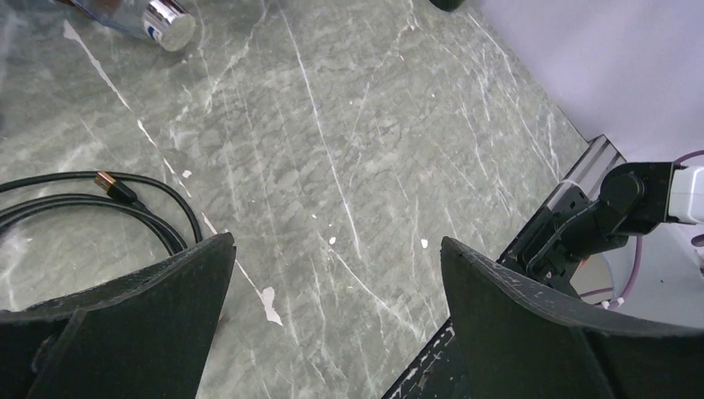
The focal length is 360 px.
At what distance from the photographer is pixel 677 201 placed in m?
0.347

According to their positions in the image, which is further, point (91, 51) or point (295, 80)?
point (295, 80)

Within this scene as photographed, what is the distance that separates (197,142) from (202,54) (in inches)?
4.07

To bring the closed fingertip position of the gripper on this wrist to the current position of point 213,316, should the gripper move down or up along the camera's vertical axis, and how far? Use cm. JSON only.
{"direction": "down", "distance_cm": 2.3}

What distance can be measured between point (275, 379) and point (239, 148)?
0.203 meters

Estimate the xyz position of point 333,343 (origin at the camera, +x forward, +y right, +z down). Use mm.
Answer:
(306, -15, 121)

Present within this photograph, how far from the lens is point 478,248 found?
417 mm

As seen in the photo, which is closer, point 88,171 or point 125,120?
point 88,171

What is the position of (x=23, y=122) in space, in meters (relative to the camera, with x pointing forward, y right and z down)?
(0.271, -0.251, -0.061)

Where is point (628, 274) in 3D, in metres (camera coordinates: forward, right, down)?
(0.518, 0.406, 0.106)

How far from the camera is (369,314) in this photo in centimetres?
33.0

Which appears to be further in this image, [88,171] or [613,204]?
[613,204]

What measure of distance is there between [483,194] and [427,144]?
0.316ft

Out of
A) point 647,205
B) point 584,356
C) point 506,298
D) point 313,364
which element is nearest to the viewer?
point 584,356

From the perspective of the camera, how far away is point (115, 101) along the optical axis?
0.307 meters

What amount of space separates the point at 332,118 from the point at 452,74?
234 mm

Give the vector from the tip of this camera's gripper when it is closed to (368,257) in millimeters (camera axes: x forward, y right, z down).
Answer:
(203, 23, 37)

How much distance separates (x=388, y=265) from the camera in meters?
0.358

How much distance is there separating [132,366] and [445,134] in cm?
44.4

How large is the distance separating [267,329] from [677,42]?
2.260ft

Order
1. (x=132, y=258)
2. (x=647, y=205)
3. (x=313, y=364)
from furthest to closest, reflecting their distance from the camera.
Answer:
(x=647, y=205), (x=313, y=364), (x=132, y=258)

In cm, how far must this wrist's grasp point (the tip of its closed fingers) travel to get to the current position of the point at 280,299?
17.4

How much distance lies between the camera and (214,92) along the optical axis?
35.0cm

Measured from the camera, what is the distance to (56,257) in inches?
9.77

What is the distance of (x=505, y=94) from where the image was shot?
56.7 cm

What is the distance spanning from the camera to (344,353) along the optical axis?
0.307 meters

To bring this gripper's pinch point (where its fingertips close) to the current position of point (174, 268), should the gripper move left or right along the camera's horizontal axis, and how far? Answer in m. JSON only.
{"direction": "left", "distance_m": 0.044}
